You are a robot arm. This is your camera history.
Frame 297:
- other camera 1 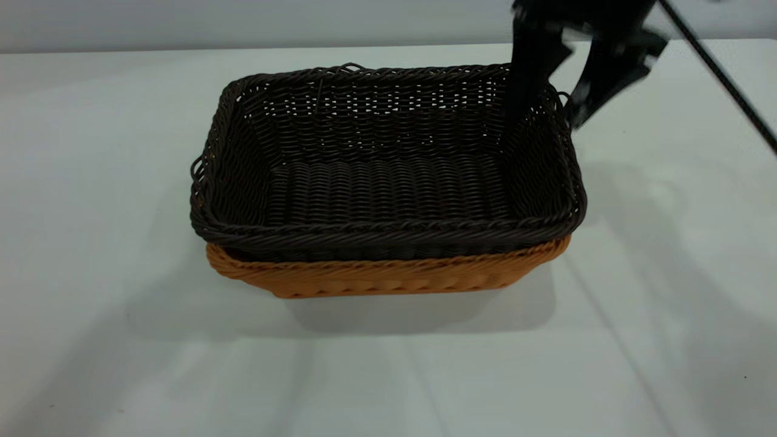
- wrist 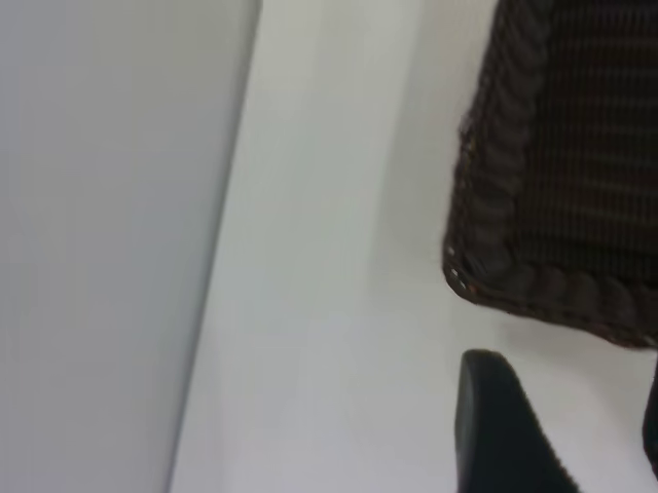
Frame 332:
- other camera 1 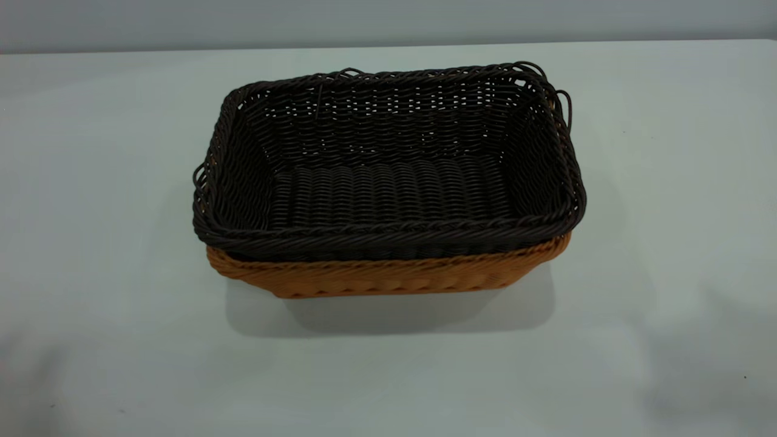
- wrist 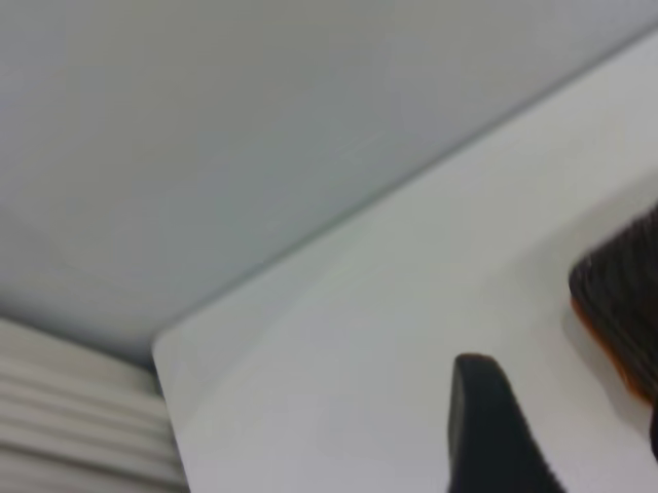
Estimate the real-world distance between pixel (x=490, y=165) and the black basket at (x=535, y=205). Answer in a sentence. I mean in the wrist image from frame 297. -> The direct distance between pixel (x=490, y=165) and the black basket at (x=535, y=205) works out to 5.9 cm.
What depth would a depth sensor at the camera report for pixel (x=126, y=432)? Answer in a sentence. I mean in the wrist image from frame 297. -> Looking through the camera, pixel (x=126, y=432) is about 67.6 cm away.
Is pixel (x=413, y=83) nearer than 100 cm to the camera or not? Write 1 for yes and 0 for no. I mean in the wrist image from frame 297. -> 1
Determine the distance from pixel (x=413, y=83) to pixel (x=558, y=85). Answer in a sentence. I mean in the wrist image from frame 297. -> The direct distance between pixel (x=413, y=83) and pixel (x=558, y=85) works out to 15.2 cm.
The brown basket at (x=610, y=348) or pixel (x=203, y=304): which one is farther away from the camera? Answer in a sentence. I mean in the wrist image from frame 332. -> Of the brown basket at (x=610, y=348) and pixel (x=203, y=304), the more distant from the viewpoint is pixel (x=203, y=304).
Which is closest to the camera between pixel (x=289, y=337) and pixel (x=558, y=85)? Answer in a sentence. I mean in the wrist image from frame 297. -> Of pixel (x=558, y=85) and pixel (x=289, y=337), the one nearer the lens is pixel (x=558, y=85).
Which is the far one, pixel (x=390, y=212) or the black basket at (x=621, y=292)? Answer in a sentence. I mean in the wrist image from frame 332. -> Of pixel (x=390, y=212) and the black basket at (x=621, y=292), the one sitting further away is pixel (x=390, y=212).
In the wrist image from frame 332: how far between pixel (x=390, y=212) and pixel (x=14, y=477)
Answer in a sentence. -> The direct distance between pixel (x=390, y=212) and pixel (x=14, y=477) works out to 54.1 cm.
